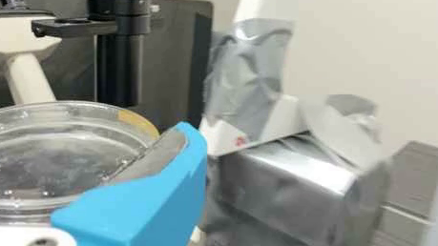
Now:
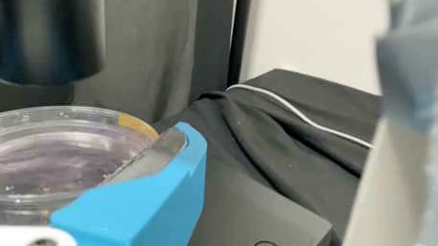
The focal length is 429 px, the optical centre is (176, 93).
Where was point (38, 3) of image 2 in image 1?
[120, 76]
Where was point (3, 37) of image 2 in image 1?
[106, 88]
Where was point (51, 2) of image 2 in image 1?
[124, 76]
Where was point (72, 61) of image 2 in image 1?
[129, 96]
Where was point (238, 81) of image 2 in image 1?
hidden
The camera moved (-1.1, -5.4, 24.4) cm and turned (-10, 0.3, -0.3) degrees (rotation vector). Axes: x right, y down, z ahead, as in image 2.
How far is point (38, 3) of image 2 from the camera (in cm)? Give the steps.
In image 1: (120, 76)
Lens distortion: small
With the camera's turn undone = (120, 76) rotated by (10, -0.3, 0.3) degrees = (117, -1)
Disparity in x = 117 − 38 = 79 px
Pixels from centre = 117 − 176 = -59 px
Depth = (focal length × move right − pixels from centre × move ahead) ÷ disparity = (429 × (-1.1) − (-59) × 24.4) ÷ 79 = (-471.9 − (-1439.6)) ÷ 79 = 967.7 ÷ 79 = 12.2 cm
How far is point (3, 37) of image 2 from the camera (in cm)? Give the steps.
In image 1: (106, 88)
Lens distortion: small
With the camera's turn undone = (106, 88) rotated by (10, -0.3, 0.3) degrees = (103, 12)
Disparity in x = 103 − 3 = 100 px
Pixels from centre = 103 − 176 = -73 px
Depth = (focal length × move right − pixels from centre × move ahead) ÷ disparity = (429 × (-1.1) − (-73) × 24.4) ÷ 100 = (-471.9 − (-1781.2)) ÷ 100 = 1309.3 ÷ 100 = 13.1 cm
